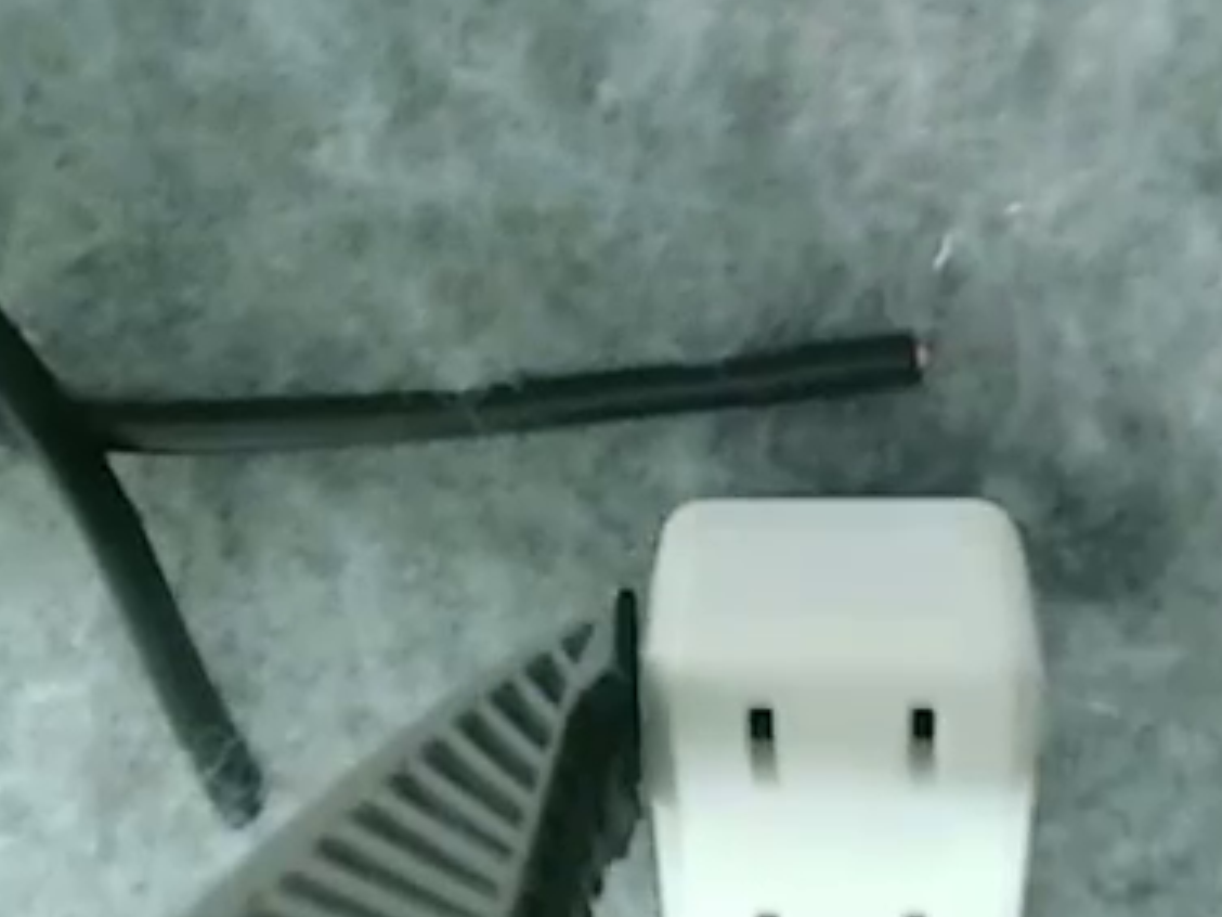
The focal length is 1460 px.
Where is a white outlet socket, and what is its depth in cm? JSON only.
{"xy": [833, 847], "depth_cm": 11.2}
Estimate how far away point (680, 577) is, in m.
0.111
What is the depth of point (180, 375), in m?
0.131
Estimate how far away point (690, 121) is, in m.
0.122
